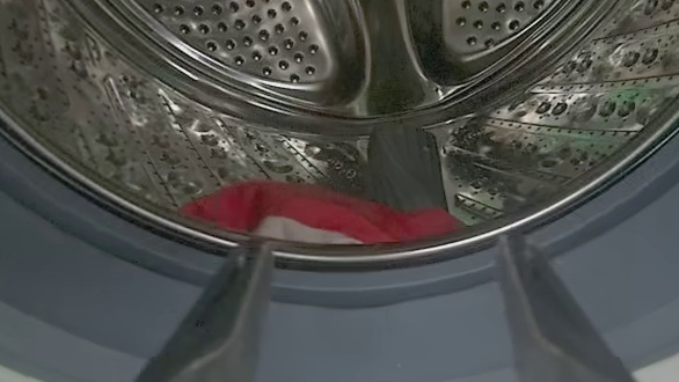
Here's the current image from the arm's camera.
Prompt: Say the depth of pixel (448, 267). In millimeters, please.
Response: The depth is 265 mm.

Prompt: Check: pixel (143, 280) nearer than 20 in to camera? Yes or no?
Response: Yes.

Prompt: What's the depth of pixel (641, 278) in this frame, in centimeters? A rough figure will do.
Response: I'd estimate 19 cm.

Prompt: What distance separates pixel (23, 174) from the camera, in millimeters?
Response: Around 240 mm.

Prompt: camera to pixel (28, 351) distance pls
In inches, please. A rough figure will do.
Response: Approximately 8 in.

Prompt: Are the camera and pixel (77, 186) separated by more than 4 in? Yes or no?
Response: Yes.

